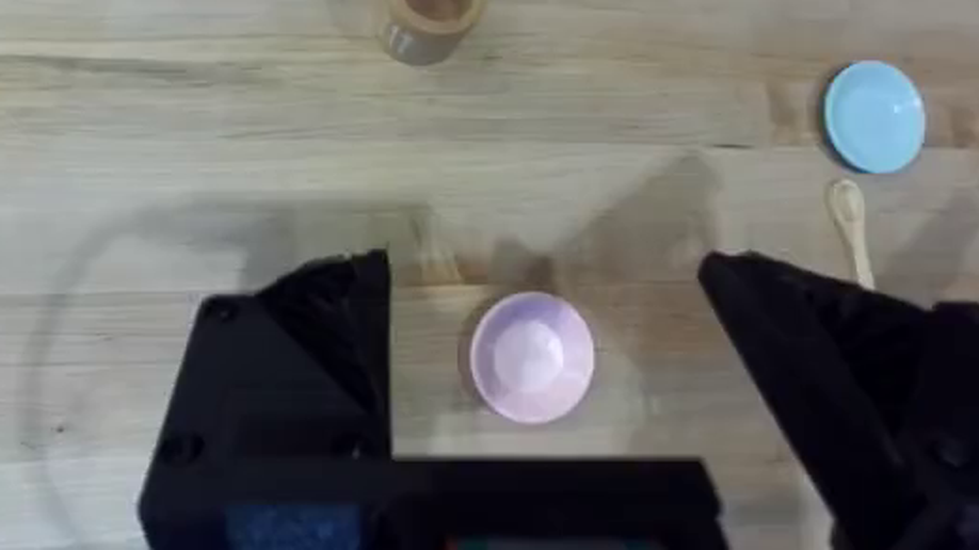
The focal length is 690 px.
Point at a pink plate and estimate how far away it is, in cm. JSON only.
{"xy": [533, 341], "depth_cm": 42.9}
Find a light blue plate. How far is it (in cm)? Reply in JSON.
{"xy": [872, 98], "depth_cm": 48.3}
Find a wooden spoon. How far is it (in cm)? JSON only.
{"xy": [846, 202], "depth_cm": 47.8}
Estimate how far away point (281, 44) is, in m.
0.424
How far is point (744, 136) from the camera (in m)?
0.471
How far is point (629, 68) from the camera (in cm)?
46.1
